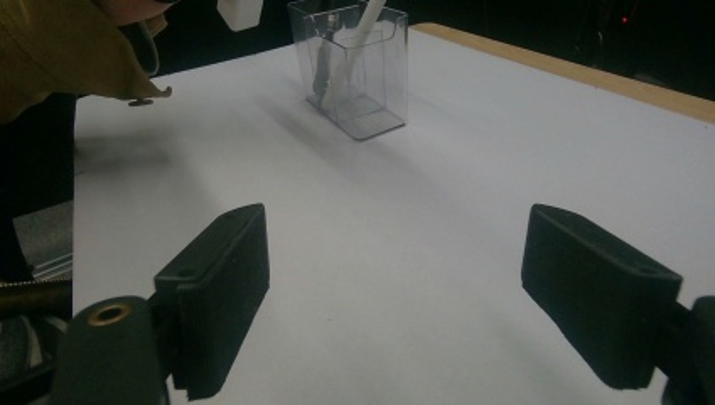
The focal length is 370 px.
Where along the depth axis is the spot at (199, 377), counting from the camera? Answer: 0.067 m
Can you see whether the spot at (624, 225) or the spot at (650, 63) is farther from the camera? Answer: the spot at (650, 63)
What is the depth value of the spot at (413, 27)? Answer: 0.656 m
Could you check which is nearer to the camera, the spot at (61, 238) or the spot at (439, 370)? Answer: the spot at (439, 370)
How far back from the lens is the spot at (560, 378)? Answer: 0.169 m
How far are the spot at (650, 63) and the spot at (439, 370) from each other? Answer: 2.048 m
